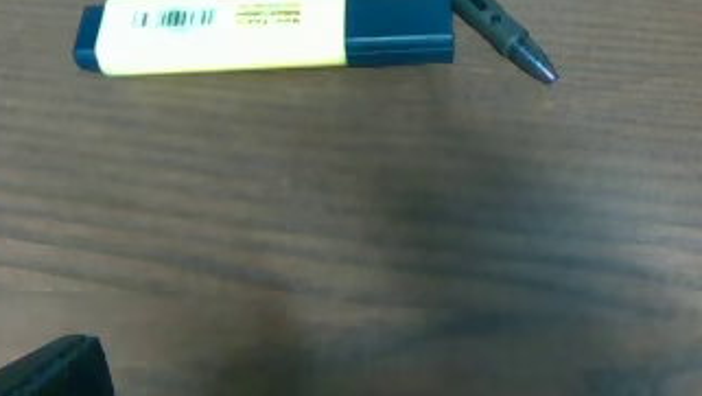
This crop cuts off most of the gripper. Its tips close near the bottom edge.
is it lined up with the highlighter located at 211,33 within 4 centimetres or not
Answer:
no
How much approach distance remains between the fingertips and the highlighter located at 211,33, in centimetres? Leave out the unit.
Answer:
13.4
